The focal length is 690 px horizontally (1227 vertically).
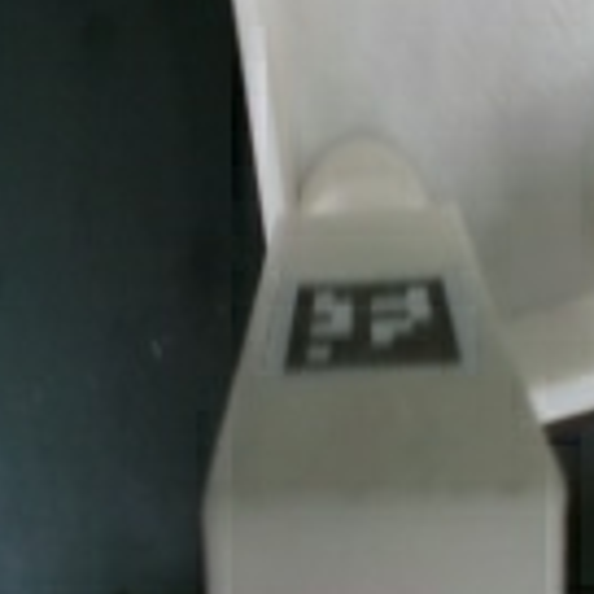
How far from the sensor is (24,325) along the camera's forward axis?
0.531ft

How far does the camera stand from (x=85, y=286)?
16.0 cm

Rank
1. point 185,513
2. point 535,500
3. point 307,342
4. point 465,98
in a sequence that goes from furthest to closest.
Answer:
point 185,513 → point 465,98 → point 307,342 → point 535,500

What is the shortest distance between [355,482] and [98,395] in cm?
11.2

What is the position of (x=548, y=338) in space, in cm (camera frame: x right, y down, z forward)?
(5.3, 0.5, 14.2)

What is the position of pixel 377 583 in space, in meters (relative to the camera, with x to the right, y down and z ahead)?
(0.007, 0.015, 0.064)

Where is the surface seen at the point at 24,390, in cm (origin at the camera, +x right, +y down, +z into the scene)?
(-6.1, 1.2, 16.5)

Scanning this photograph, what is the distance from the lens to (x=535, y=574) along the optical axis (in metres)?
0.062

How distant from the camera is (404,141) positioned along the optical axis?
0.485 ft

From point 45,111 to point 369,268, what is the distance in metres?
0.084

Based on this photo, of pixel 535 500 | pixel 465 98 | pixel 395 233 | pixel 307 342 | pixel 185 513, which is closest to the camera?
pixel 535 500

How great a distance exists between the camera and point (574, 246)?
0.149 m

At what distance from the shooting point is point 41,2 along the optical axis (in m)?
0.150

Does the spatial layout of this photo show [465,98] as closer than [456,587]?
No

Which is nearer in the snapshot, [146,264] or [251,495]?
[251,495]

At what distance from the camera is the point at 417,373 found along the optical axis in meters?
0.078

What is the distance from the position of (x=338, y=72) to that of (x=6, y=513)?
0.097 meters

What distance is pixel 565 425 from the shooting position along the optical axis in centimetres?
15.8

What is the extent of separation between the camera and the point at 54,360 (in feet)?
0.535

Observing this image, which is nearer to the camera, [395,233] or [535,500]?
[535,500]

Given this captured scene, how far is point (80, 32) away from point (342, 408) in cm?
9.8
